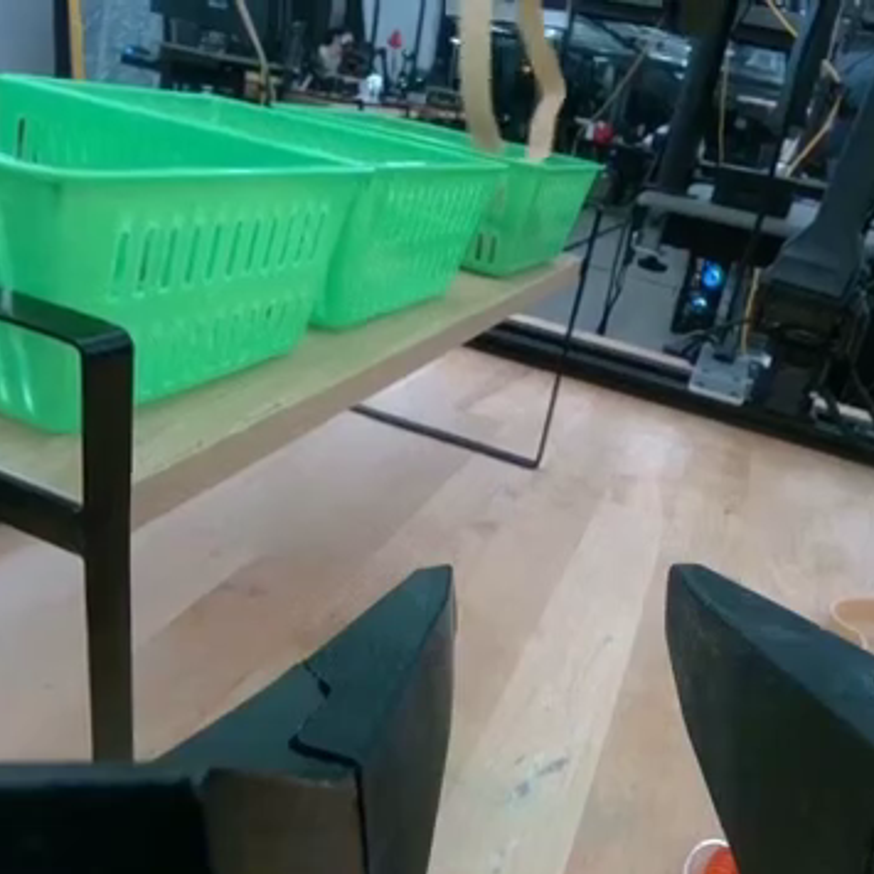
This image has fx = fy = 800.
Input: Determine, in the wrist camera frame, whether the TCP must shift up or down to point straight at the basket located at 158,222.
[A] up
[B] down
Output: A
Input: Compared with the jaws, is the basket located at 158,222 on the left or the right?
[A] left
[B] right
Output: A
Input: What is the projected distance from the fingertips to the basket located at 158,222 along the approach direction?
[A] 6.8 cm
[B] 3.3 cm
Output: A
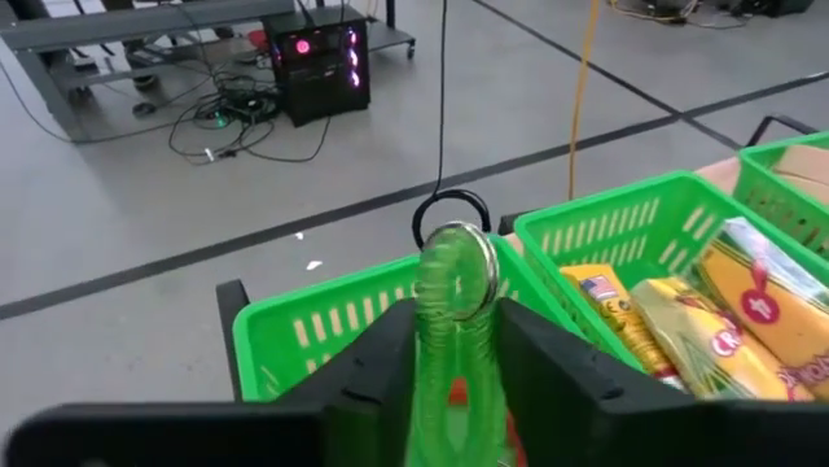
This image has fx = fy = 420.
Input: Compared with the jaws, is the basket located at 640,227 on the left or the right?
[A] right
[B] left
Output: A
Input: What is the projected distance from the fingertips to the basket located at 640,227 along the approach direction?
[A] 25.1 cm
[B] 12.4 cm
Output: B
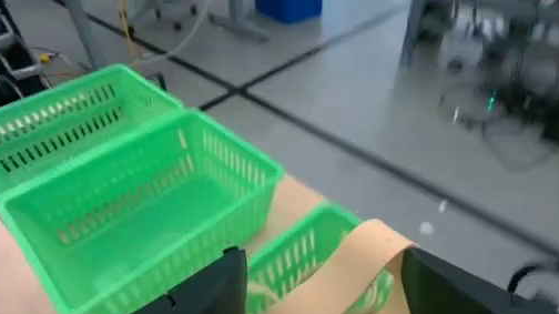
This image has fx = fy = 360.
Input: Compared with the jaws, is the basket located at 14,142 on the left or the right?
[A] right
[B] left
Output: B
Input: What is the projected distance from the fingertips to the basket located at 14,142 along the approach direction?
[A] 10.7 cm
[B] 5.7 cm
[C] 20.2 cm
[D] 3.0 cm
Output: C
